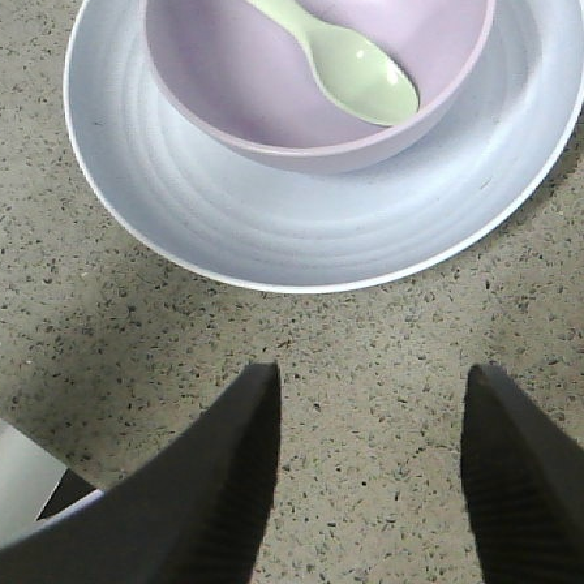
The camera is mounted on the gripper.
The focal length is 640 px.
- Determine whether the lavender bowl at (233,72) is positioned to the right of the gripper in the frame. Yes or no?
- No
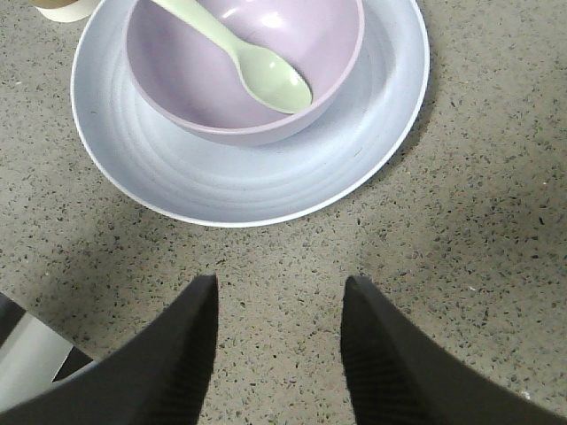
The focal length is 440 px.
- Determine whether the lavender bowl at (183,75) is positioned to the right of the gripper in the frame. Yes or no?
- No
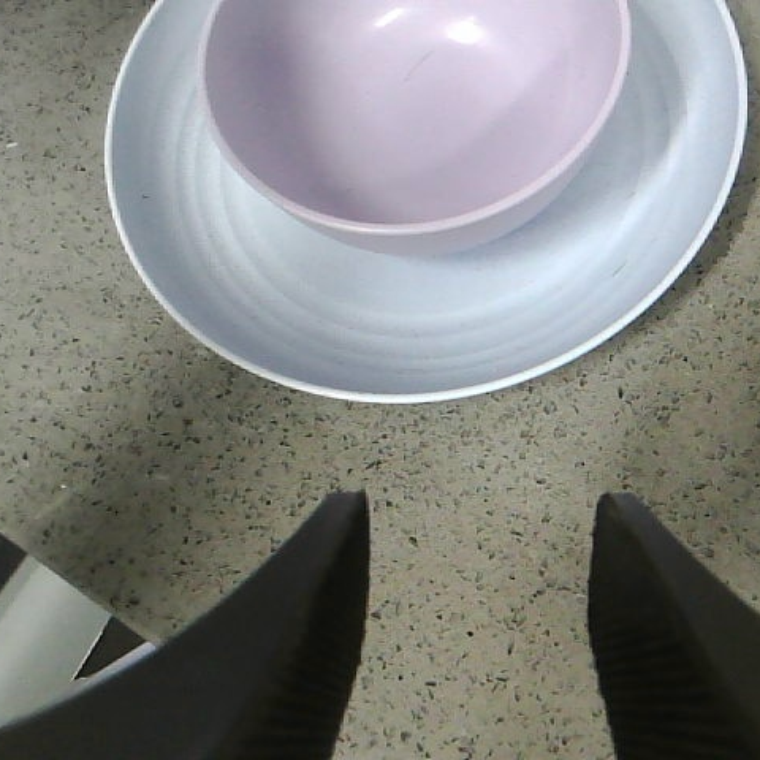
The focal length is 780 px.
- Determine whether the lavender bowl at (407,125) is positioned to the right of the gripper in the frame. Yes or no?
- No
